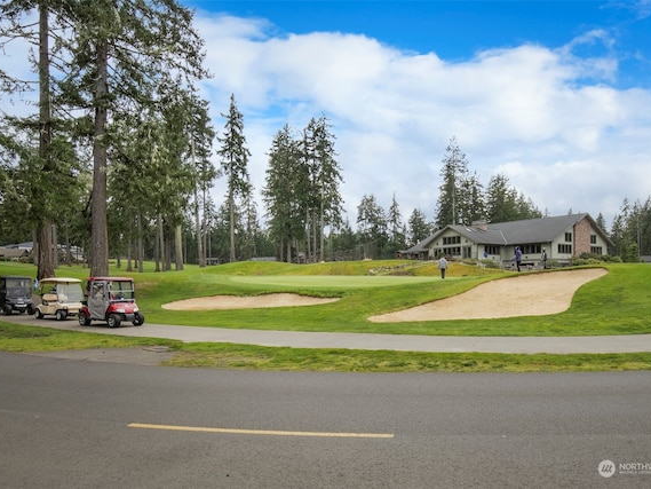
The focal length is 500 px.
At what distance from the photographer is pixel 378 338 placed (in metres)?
15.5

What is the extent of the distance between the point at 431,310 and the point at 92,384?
15.8 m

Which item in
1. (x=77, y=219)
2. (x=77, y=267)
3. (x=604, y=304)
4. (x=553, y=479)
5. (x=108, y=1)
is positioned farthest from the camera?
(x=77, y=267)

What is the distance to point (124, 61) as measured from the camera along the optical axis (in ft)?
91.1

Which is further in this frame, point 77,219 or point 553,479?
point 77,219

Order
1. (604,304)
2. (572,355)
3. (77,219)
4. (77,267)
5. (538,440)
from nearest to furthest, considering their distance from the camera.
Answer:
(538,440)
(572,355)
(604,304)
(77,219)
(77,267)

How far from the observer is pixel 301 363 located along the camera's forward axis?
11.3 metres

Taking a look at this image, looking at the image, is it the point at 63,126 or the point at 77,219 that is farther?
the point at 77,219

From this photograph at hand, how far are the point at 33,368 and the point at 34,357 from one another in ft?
5.69

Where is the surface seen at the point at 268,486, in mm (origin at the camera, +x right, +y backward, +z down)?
(-537, -4655, 2267)

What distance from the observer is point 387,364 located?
10994 mm

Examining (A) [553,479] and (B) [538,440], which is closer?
(A) [553,479]

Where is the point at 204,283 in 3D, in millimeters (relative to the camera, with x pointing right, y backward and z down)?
(-8237, -33612, 2648)

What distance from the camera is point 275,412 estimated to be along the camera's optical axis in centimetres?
707

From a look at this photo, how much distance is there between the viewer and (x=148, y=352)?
1329 centimetres

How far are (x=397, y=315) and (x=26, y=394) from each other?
15.6 m

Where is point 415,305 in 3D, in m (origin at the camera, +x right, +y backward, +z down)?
(4.16, -22.97, 2.80)

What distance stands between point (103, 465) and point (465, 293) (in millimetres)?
21177

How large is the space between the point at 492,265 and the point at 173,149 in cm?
4335

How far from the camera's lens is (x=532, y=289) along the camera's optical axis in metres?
24.6

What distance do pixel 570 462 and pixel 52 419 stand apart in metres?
6.58

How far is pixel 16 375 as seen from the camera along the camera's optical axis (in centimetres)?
1013

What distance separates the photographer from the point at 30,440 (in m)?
6.05
